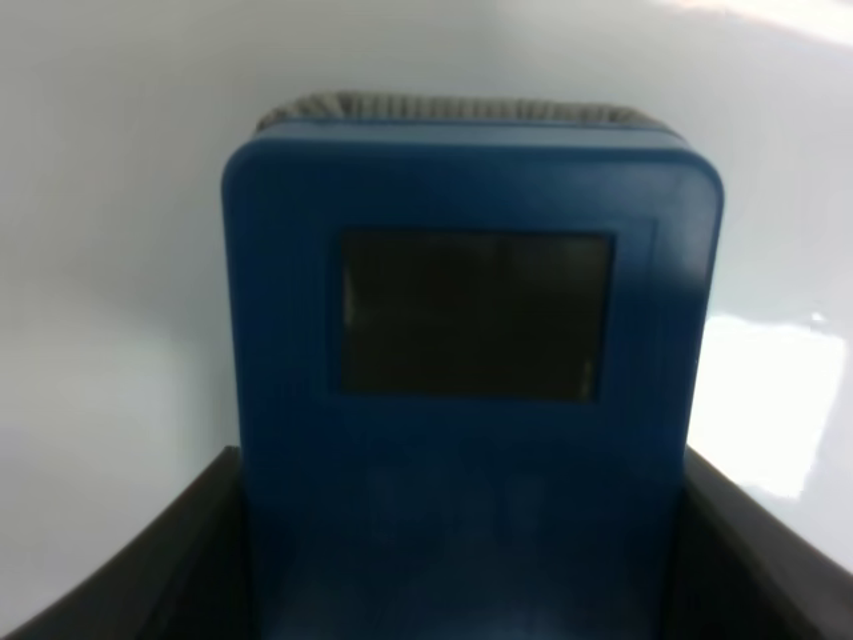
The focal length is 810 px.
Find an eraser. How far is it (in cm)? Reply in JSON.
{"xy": [467, 400], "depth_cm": 10.4}
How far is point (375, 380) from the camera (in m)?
0.10
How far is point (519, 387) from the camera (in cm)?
10.4
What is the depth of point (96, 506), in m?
0.16
